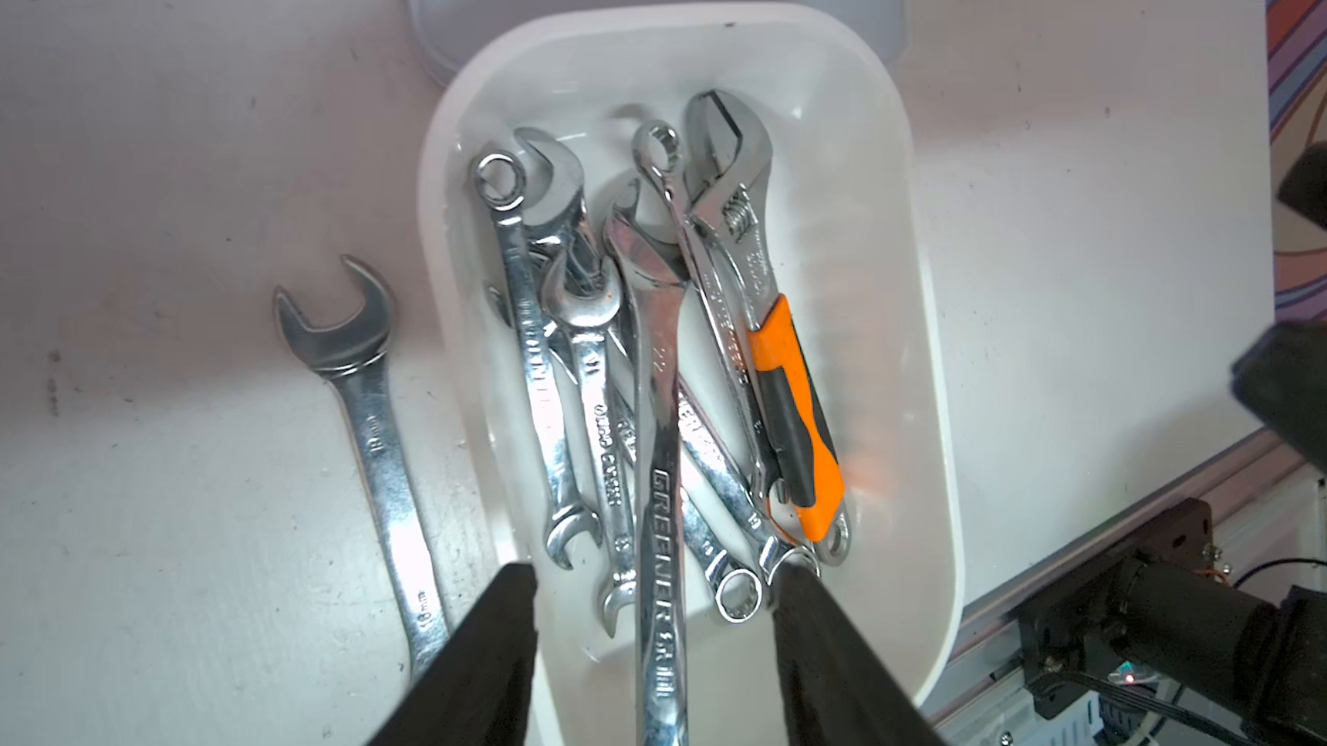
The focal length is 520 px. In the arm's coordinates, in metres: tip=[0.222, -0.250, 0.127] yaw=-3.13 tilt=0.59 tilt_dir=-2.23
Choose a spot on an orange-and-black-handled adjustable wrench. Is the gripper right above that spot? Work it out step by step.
Orange-and-black-handled adjustable wrench: pixel (726, 131)
Spot straight below the gripper: (538, 437)
Error right in the image ≈ 0.076 m
Error up in the image ≈ 0.116 m
Image right, in the arm's axes = (cos(yaw), sin(yaw)) = (cos(-3.13), sin(-3.13)) = (-1.000, -0.012)
Image up, in the arm's axes = (-sin(yaw), cos(yaw)) = (0.012, -1.000)
Move = error right · image right + error up · image up = 0.076 · (-1.000, -0.012) + 0.116 · (0.012, -1.000) = (-0.075, -0.117) m
Goal = tip + move = (0.222, -0.250) + (-0.075, -0.117) = (0.147, -0.367) m
Length of the move = √((-0.075)² + (-0.117)²) = 0.139 m
Lined up (within 0.02 m)? 0.139 ≥ 0.02, so no
